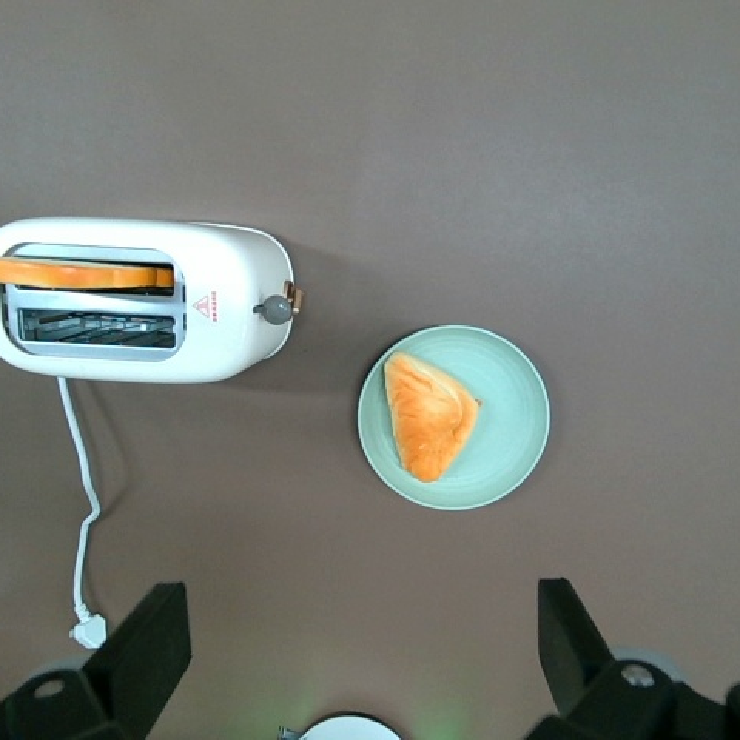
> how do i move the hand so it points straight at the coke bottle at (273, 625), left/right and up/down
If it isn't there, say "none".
none
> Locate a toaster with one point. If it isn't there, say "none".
(238, 330)
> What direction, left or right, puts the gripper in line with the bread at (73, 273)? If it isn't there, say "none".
Left
